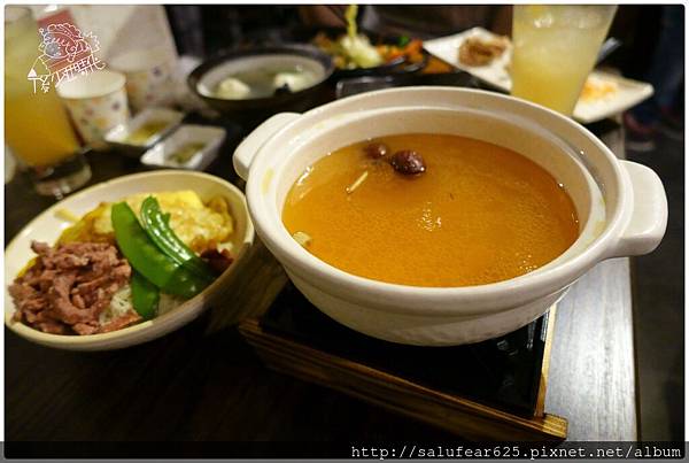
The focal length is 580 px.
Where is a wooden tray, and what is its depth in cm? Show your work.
Pixel: (418, 372)
Opposite edges: (239, 329), (565, 421)
Size in pixels = sqrt((565 - 239)^2 + (421 - 329)^2) = 339 px
Physical size ≈ 17.7 cm
Distance = focal length * physical size / size in pixels = 580 * 17.7 / 339 = 30.3 cm
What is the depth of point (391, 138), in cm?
36.3
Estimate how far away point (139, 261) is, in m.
0.369
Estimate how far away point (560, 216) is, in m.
0.307
